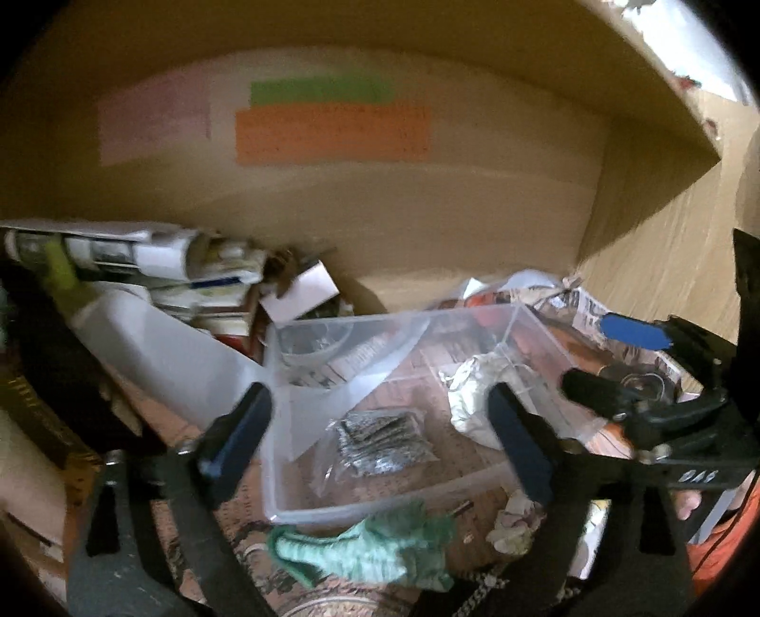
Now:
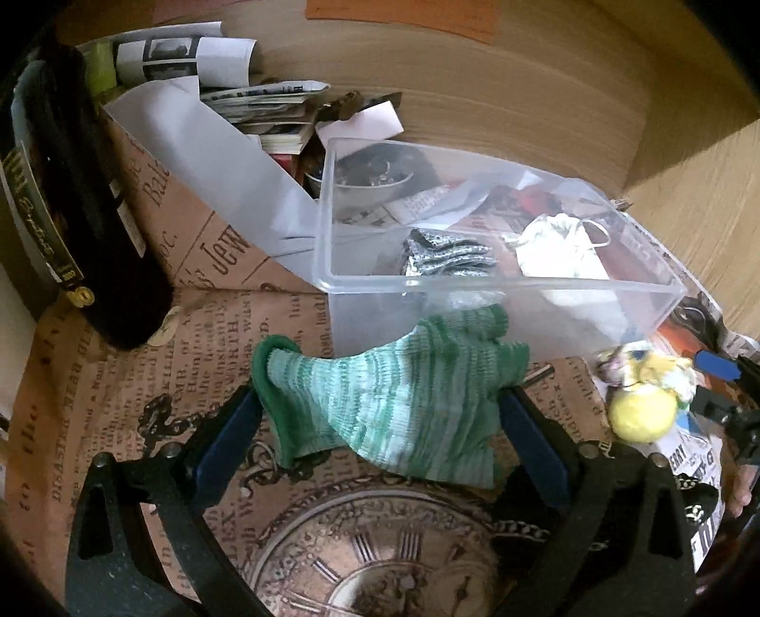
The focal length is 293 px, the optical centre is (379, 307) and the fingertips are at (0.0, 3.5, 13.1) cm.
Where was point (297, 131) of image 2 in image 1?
[242, 317]
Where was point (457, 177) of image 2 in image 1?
[393, 327]
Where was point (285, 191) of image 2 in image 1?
[242, 369]
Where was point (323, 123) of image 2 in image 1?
[265, 288]
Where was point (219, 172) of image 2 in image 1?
[185, 370]
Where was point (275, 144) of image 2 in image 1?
[225, 327]
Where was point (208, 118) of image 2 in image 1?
[163, 323]
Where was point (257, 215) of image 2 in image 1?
[222, 396]
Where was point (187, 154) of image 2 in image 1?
[154, 361]
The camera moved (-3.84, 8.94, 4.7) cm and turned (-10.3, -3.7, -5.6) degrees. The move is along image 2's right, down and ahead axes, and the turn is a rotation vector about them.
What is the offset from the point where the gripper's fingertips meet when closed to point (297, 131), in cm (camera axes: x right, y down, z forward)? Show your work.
Same point in image 1: (242, 317)
Lens distortion: too large to triangulate
Estimated depth ≈ 19.0 cm
Right of the camera ≈ -6.4 cm
Down from the camera ≈ -13.6 cm
Offset = (right, down, depth) − fingertips = (-6.4, -13.6, 19.0) − (0.0, 3.5, 13.1) = (-6.4, -17.1, 5.9) cm
Between the fingers? no
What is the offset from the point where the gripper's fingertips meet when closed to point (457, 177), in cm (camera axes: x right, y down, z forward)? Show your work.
Same point in image 1: (393, 327)
Lens distortion: too large to triangulate
Estimated depth ≈ 23.5 cm
Right of the camera ≈ 6.9 cm
Down from the camera ≈ -11.5 cm
Offset = (right, down, depth) − fingertips = (6.9, -11.5, 23.5) − (0.0, 3.5, 13.1) = (6.9, -15.0, 10.4) cm
Between the fingers? no
